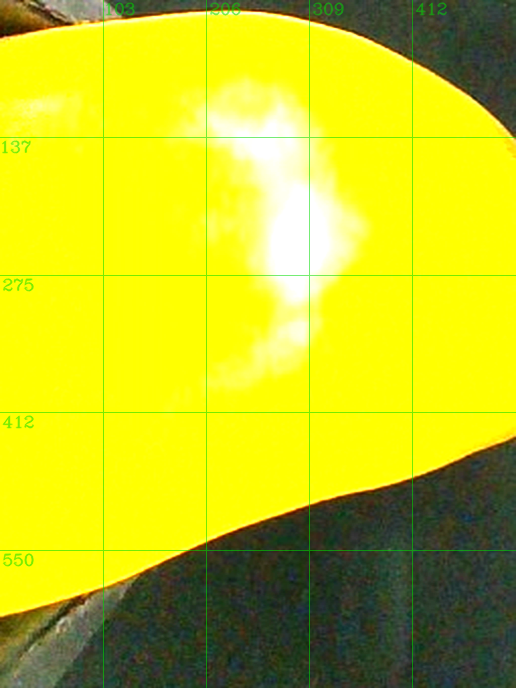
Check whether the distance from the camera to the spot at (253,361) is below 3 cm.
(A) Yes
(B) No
B
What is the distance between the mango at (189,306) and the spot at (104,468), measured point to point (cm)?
1.6 cm
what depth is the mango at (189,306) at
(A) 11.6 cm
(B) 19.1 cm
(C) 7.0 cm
C
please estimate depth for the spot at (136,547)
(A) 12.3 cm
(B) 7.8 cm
B
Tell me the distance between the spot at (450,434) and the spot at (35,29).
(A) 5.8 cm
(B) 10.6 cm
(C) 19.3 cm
A
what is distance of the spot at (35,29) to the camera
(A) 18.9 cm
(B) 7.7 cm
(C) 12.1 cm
B
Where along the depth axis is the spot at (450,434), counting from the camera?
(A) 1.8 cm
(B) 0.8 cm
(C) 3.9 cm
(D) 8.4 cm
D
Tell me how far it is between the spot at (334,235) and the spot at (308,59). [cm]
1.9 cm
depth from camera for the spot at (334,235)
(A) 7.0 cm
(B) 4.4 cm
A
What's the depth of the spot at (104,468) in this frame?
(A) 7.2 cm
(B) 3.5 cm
A
